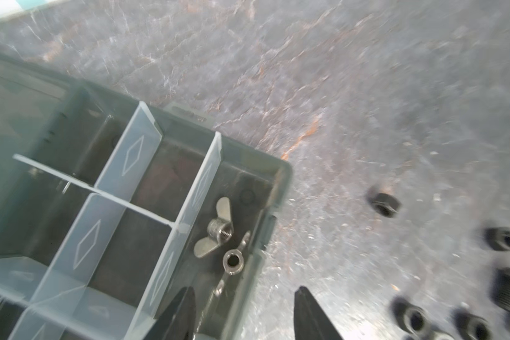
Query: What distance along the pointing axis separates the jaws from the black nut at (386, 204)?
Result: 10.1 centimetres
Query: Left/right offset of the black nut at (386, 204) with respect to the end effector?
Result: 13.4 centimetres right
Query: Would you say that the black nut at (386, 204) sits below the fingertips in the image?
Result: no
